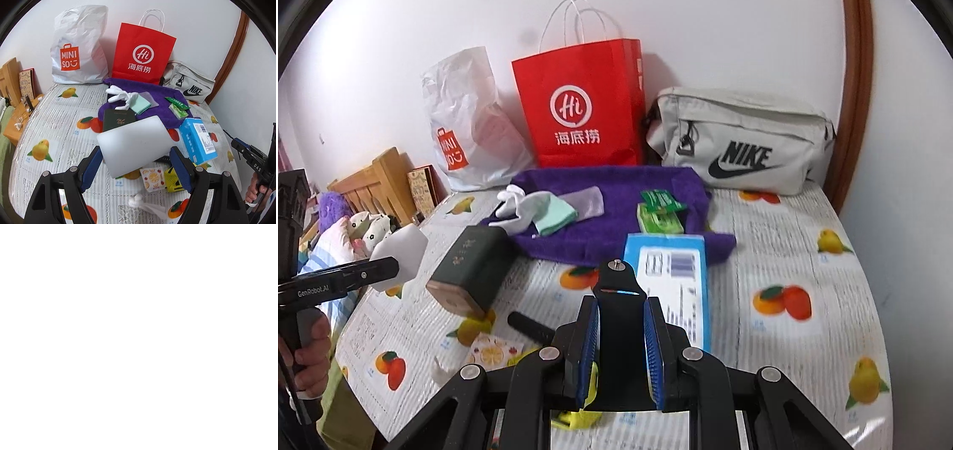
the white foam block located at (133, 144)/the surface at (160, 41) closer to camera: the white foam block located at (133, 144)
the surface at (124, 94) to the bed located at (57, 120) dist: 22.6 cm
nearer item, the surface at (124, 94) vs the surface at (214, 99): the surface at (124, 94)
the surface at (201, 149) depth value: 25.6 cm
range to the surface at (75, 97): 33.4 cm
the bed located at (57, 120) depth estimate: 25.3 cm
depth of the surface at (112, 122): 23.2 cm
measured depth of the surface at (113, 204): 16.8 cm
